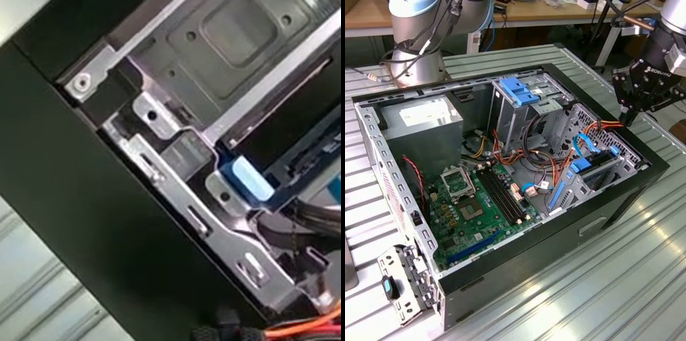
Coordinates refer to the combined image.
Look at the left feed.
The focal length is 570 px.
Say whether the point at (108, 136) is located less than 400 mm from the camera that shot this. Answer yes or no.

Yes

Let me check the distance from the point at (230, 277) to the disk at (315, 155). (Unit: millimetres) Answer in a sentence.

The 3D distance between the point at (230, 277) and the disk at (315, 155) comes to 51 mm.

Looking at this photo, what's the depth of the disk at (315, 155), in millimetres? Answer in a sentence.

The disk at (315, 155) appears at a camera distance of 193 mm.

Who's farther from the camera here, the point at (158, 280) or the point at (92, 328)? Answer in a sentence.

Between the point at (158, 280) and the point at (92, 328), the object deeper in the scene is the point at (92, 328).

How far is the point at (305, 248) from where the picture was taken, in millimetres? Tell me briefly.

The depth of the point at (305, 248) is 276 mm.

